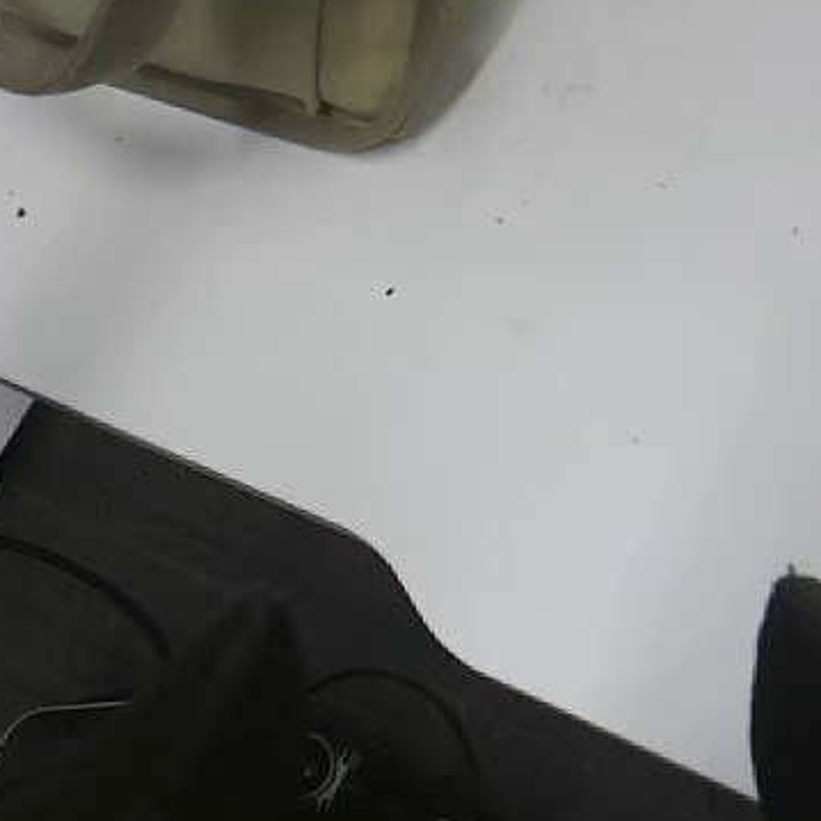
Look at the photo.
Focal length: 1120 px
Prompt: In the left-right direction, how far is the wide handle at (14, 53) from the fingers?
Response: Left by 166 mm.

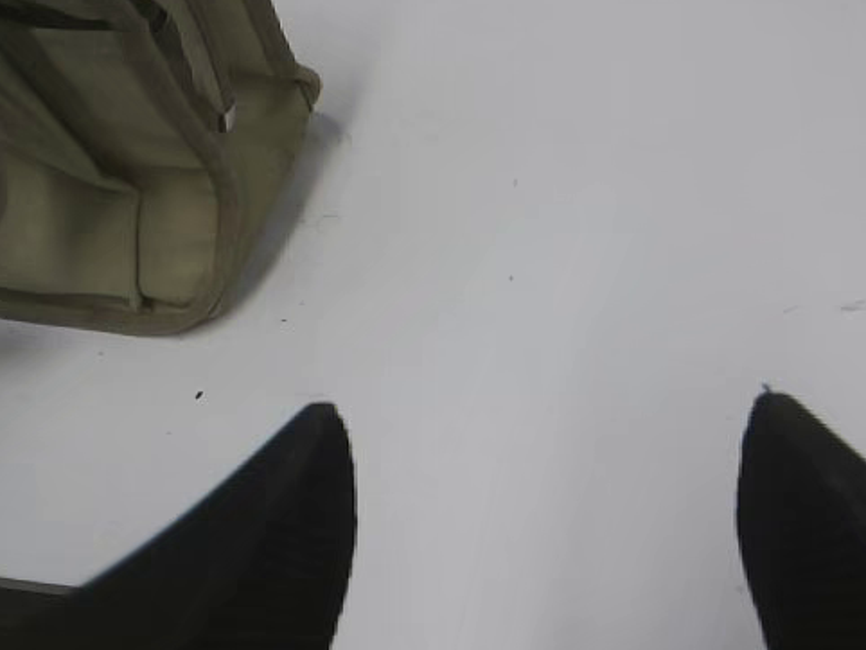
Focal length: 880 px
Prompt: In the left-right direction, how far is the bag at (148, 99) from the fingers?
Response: Left by 139 mm.

